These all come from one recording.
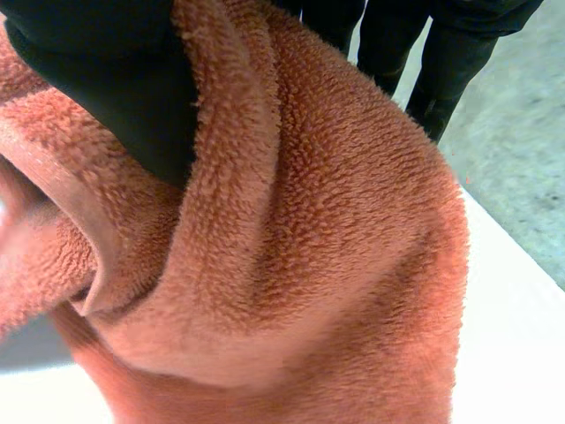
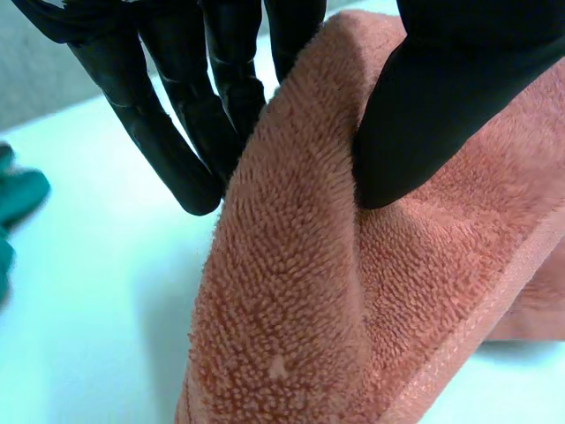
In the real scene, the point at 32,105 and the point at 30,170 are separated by 280 mm, point to point.
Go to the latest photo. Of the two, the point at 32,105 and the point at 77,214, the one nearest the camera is the point at 77,214.
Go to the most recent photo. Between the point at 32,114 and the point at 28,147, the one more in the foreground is the point at 28,147.
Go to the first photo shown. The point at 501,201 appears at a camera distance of 524 mm.
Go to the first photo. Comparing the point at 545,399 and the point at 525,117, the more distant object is the point at 525,117.
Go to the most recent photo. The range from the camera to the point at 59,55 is 521 mm.
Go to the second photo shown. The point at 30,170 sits 331 mm from the camera.
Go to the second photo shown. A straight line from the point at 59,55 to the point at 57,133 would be 139 mm long.
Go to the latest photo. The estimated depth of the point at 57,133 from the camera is 476 mm.
